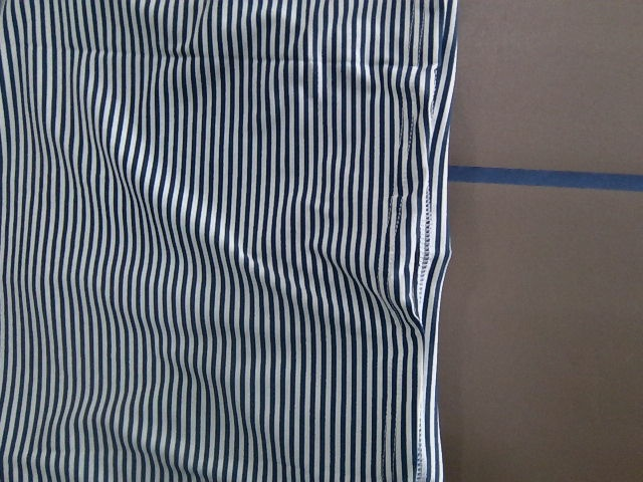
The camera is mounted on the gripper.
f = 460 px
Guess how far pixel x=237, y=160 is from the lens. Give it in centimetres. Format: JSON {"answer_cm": 30.3}
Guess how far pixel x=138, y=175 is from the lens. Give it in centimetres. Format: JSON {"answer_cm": 30.2}
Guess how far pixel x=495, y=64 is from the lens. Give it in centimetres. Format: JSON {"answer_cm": 29.0}
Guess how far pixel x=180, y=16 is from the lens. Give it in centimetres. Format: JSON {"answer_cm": 30.2}
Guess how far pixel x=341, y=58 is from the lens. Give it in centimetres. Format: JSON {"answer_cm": 29.3}
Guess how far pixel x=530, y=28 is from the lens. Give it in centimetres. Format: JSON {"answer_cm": 28.9}
